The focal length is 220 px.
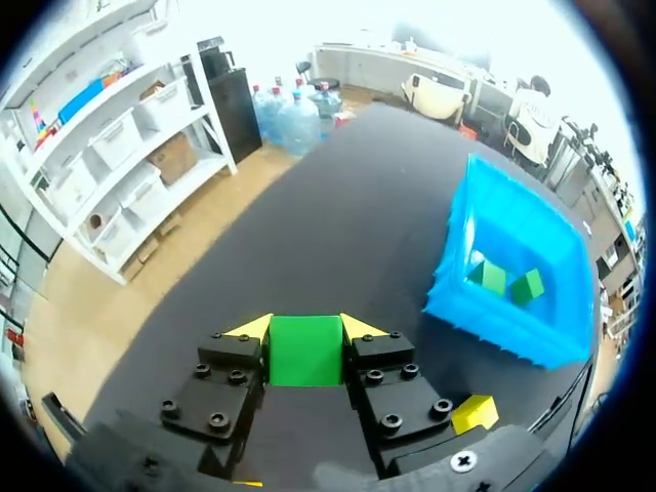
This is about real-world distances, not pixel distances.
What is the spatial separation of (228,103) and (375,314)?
1.47m

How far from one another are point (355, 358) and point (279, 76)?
2.16m

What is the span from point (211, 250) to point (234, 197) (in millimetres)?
1201

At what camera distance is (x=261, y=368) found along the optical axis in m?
0.07

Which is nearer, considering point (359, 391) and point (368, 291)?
point (359, 391)

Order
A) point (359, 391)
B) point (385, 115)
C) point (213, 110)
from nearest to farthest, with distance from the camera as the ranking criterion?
point (359, 391), point (385, 115), point (213, 110)

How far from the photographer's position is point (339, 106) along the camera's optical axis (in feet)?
4.22

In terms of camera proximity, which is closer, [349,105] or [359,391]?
[359,391]

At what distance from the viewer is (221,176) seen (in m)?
1.44

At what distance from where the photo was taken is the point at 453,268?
0.12 metres

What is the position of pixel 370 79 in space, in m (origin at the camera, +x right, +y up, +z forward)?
(0.708, 2.008, 2.113)

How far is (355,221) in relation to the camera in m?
0.23

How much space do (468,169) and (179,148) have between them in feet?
4.79

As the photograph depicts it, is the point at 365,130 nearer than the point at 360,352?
No

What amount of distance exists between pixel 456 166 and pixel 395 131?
0.13 meters

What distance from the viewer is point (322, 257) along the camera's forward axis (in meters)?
0.21

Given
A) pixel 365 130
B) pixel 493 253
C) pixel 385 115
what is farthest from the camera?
pixel 385 115

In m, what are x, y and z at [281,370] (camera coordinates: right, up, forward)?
(-0.014, -0.056, 0.080)

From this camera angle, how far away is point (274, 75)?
5.397 feet

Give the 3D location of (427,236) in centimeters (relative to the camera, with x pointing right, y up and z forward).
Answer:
(12.3, 0.3, 21.3)

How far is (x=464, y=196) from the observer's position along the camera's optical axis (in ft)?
0.54

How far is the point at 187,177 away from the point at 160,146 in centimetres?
30.6

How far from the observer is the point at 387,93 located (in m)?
2.18
